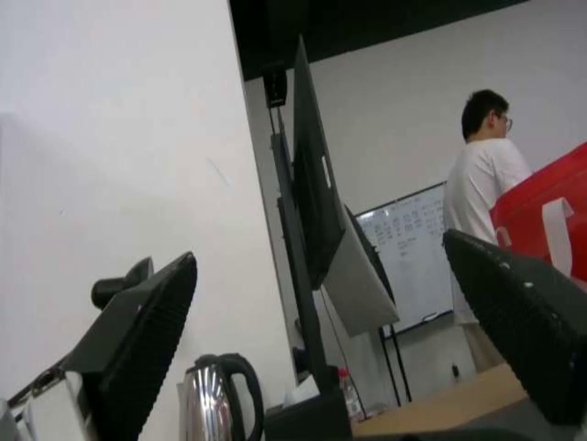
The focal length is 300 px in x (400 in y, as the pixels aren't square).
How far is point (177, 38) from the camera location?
1.020m

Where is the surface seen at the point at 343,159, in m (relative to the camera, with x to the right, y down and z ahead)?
(0.520, -0.505, 3.082)

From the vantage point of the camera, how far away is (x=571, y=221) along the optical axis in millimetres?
416

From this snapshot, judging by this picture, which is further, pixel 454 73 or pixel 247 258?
pixel 454 73

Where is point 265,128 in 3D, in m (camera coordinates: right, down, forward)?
(-0.300, -0.755, 3.108)

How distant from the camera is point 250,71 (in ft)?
10.286

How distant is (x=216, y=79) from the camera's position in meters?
1.001

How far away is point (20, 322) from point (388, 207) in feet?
9.076

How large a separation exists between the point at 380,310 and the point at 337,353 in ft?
3.342

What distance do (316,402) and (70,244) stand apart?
834 mm

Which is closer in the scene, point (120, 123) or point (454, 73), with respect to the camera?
point (120, 123)

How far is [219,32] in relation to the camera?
1.023m

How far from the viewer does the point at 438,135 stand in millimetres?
3131

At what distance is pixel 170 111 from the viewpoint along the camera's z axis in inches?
38.82

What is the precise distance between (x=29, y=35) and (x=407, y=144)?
9.776 ft

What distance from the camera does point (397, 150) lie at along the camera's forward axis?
10.170 ft

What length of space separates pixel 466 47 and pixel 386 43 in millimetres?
901

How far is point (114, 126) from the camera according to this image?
976mm

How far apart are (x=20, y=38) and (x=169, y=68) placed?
52.6cm

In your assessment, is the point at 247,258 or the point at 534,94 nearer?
the point at 247,258

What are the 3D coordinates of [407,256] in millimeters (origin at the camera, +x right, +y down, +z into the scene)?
(1113, 232, 2905)
